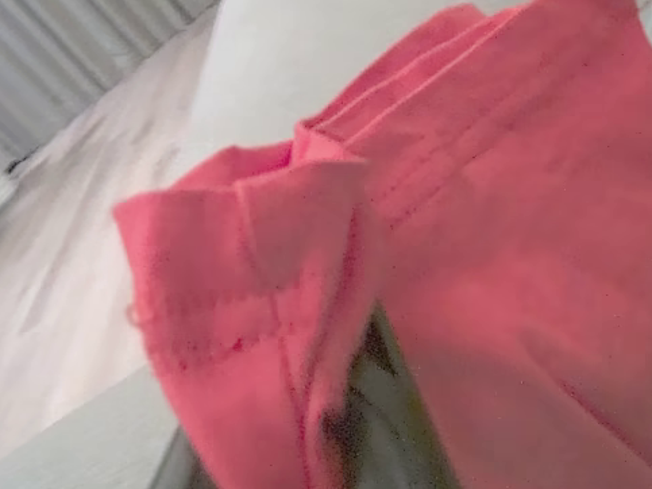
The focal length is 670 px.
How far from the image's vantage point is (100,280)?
5.651 feet

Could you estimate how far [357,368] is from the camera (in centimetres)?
8.0

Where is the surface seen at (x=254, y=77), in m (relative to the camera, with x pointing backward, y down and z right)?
(-0.760, -0.192, -0.082)

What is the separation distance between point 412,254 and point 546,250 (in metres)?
0.029

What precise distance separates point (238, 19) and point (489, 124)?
0.999 m

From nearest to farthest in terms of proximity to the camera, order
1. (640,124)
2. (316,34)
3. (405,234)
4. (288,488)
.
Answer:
(288,488), (405,234), (640,124), (316,34)

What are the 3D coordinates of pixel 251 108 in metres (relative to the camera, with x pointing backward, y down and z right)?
(-0.690, -0.142, -0.077)

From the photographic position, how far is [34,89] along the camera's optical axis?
12.217ft

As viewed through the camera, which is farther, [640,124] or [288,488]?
[640,124]

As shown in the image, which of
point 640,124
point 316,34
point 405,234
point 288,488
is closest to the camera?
point 288,488

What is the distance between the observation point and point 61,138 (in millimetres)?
3615

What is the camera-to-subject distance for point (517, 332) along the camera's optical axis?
0.392 feet

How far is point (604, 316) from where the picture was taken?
0.129m

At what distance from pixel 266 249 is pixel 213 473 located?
0.082 ft

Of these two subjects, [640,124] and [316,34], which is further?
[316,34]

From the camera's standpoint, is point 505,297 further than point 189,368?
Yes

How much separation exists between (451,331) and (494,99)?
4.6cm

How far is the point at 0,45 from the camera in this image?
11.733 feet

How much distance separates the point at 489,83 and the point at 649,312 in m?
0.056

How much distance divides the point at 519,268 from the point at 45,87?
405.2cm

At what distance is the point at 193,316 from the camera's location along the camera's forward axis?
2.97 inches

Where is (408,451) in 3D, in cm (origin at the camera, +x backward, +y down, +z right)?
(-6.9, 2.1, 0.8)

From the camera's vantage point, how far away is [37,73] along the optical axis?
3.674 m
